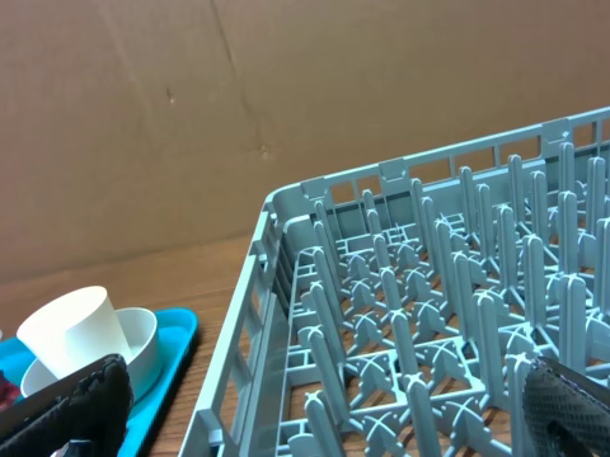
Between point (606, 323) and point (336, 239), the one closer to the camera is point (606, 323).
Comparing point (359, 324) and point (184, 67), the smaller distance from the camera belongs to point (359, 324).
For point (220, 78) versus point (22, 425), the deeper object is point (220, 78).
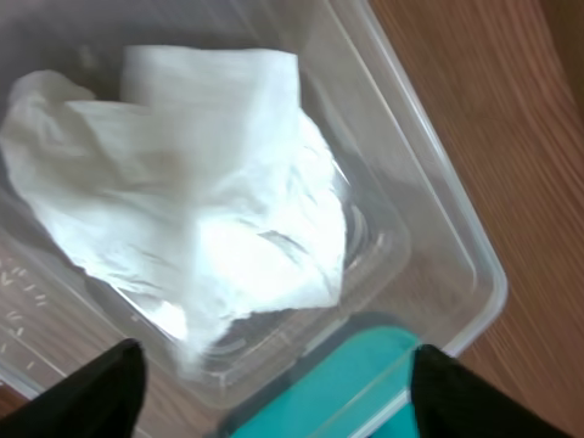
Between point (39, 26) and point (484, 389), the one closer to the camera is point (484, 389).
Comparing point (425, 55) and point (299, 18), the smaller distance from the camera belongs to point (299, 18).
For point (5, 336) versus point (437, 369), the deeper object is point (5, 336).
